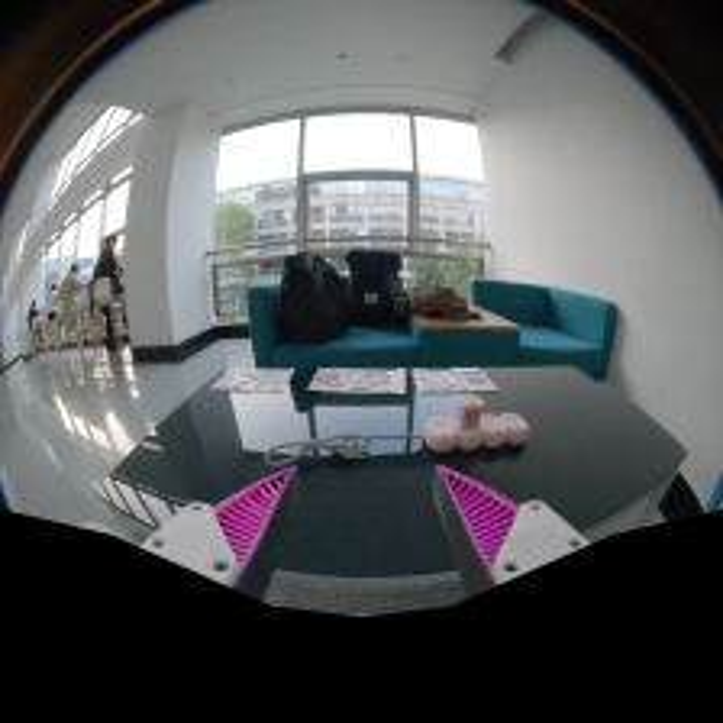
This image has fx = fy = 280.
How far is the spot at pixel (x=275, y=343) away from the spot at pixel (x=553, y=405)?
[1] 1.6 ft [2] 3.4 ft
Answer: 2
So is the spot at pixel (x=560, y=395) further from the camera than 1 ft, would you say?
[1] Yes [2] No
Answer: 1
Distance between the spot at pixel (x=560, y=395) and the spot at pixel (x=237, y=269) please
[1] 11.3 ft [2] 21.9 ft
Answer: 1
